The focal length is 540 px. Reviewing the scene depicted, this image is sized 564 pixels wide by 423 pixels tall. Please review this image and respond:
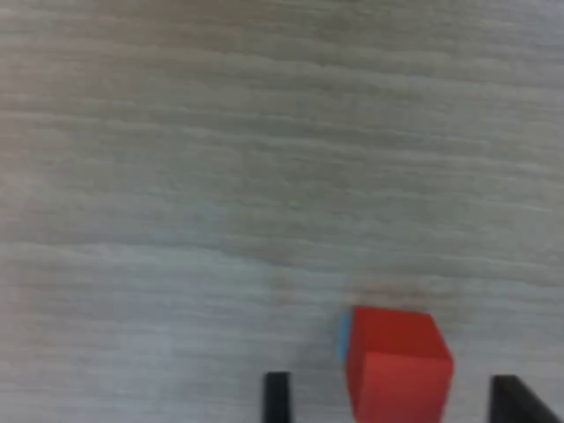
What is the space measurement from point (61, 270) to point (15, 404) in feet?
0.192

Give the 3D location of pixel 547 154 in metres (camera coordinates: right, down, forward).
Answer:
(0.076, -0.017, 0.155)

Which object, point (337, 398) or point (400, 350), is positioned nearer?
point (400, 350)

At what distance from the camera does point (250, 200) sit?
16.3 cm

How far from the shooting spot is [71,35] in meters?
0.146

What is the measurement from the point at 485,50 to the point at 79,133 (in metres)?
0.115

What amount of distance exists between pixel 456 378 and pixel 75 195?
0.138m

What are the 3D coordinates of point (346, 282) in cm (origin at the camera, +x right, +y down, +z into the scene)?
(2.1, 2.2, 17.2)

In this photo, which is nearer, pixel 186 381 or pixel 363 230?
pixel 363 230

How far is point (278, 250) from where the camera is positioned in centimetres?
16.9

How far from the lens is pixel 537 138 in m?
0.154

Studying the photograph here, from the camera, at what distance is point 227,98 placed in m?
0.151

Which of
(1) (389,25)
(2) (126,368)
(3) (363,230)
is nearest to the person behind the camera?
(1) (389,25)

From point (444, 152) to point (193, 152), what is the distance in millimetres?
73

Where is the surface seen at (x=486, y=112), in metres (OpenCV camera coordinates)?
(0.057, -0.028, 0.151)

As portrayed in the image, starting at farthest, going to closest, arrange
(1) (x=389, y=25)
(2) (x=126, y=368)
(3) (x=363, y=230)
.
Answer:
(2) (x=126, y=368), (3) (x=363, y=230), (1) (x=389, y=25)

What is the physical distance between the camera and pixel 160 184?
16.1 cm

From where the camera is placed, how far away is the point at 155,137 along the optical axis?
0.156m

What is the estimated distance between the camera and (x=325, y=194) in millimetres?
161

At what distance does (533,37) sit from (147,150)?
0.110 m

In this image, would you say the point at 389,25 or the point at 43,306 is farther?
the point at 43,306

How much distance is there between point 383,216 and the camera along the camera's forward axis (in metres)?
0.164

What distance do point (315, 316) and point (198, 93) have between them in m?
0.080
